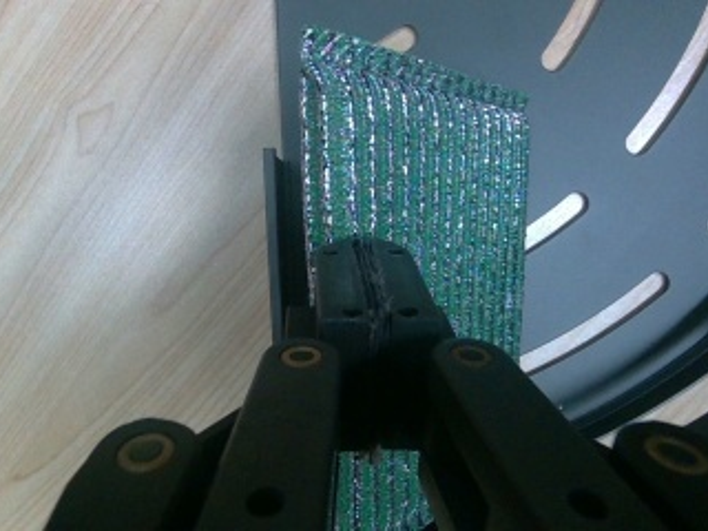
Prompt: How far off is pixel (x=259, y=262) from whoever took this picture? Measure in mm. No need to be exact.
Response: 171 millimetres

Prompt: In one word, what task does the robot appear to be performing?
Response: Grasping

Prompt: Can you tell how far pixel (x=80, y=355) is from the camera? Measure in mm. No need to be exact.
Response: 173 millimetres

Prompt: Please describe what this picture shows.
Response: A black robotic gripper is positioned over a glittery green, ribbed item that lies across a dark grey slotted surface, with a light wood-grain surface beneath.

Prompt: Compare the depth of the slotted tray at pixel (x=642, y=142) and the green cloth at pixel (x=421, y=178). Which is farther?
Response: the slotted tray

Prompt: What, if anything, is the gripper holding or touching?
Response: The gripper appears to be touching or holding a shiny green, ribbed item.

